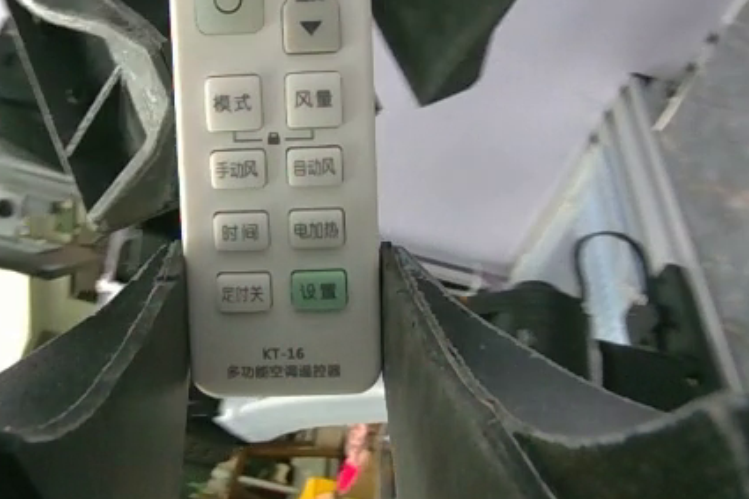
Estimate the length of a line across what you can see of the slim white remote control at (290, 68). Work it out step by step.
Physical size ~ 3.5 cm
Opposite edges: (175, 73), (372, 65)
Size in pixels = sqrt((372 - 175)**2 + (73 - 65)**2) = 197 px
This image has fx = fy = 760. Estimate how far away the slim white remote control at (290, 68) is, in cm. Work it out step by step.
Depth = focal length * physical size / size in pixels = 760 * 3.5 / 197 = 13.5 cm
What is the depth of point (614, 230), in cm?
64.2
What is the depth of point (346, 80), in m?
0.133
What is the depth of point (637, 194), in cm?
61.8
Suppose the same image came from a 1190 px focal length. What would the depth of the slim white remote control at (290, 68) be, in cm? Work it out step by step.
Depth = focal length * physical size / size in pixels = 1190 * 3.5 / 197 = 21.1 cm
